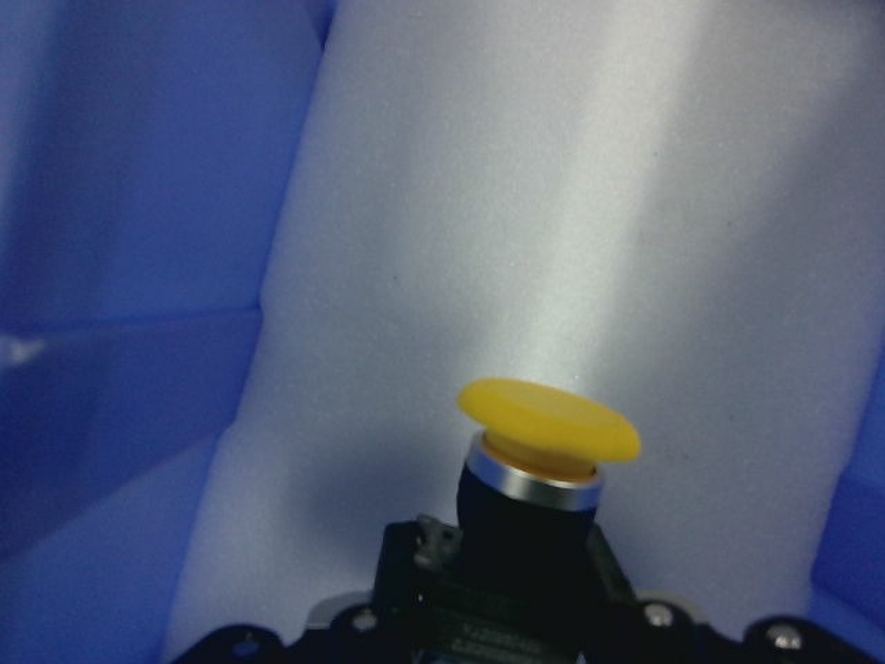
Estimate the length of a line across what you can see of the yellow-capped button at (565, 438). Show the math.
Actual span ~ 4.5 cm
Endpoints: (457, 402), (630, 460)
Apparent span = sqrt((630 - 457)**2 + (460 - 402)**2) = 182 px
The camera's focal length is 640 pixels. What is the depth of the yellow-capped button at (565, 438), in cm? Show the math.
Depth = focal length * actual span / apparent span = 640 * 4.5 / 182 = 15.8 cm
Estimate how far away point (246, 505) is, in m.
0.190
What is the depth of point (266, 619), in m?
0.190
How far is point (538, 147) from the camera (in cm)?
18.9
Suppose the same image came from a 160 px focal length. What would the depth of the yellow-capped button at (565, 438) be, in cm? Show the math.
Depth = focal length * actual span / apparent span = 160 * 4.5 / 182 = 4.0 cm
